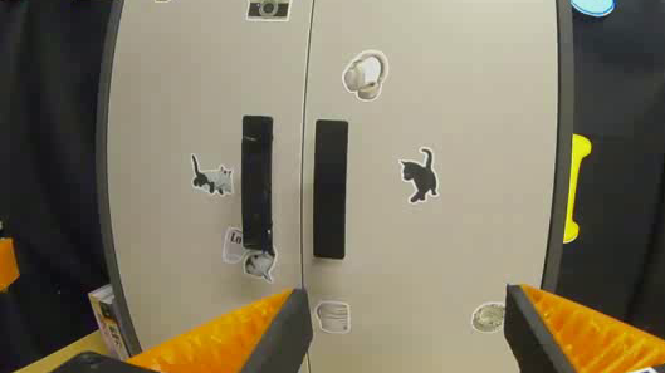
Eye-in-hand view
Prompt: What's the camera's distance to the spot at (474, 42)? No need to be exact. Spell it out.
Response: three hundred twenty-five millimetres

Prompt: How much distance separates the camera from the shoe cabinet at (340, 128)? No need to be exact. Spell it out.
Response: three hundred forty-three millimetres

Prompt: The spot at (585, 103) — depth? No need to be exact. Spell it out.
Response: eight hundred eleven millimetres

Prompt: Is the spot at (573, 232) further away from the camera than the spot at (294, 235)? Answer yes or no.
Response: yes

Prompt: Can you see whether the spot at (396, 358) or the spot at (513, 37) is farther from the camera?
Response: the spot at (396, 358)

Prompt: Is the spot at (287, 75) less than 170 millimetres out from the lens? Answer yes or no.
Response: no

